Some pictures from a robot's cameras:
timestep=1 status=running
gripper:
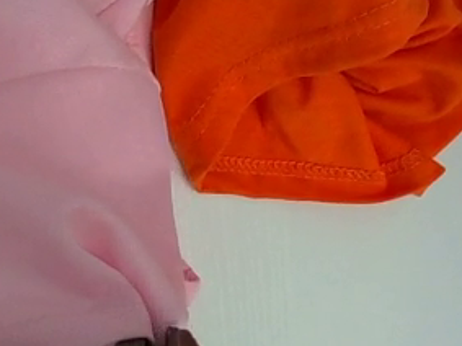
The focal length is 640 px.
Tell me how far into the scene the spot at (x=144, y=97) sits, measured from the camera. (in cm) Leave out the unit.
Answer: 24.4
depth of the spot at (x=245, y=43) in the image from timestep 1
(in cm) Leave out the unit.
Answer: 25.4
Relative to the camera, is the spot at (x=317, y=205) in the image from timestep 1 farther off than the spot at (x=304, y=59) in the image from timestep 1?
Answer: yep
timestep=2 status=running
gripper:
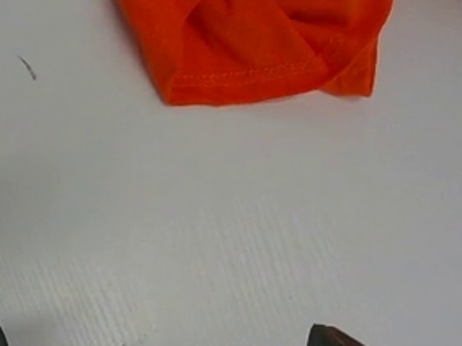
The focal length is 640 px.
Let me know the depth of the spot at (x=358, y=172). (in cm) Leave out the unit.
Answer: 38.9
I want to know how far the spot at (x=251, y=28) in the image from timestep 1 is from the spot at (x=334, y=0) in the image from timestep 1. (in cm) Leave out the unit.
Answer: 3.1
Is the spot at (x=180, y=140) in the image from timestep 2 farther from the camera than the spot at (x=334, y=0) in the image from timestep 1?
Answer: yep
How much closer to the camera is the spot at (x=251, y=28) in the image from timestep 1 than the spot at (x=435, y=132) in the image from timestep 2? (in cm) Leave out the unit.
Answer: 17.4
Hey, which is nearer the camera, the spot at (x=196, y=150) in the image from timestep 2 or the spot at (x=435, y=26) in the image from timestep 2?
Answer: spot at (x=196, y=150) in the image from timestep 2
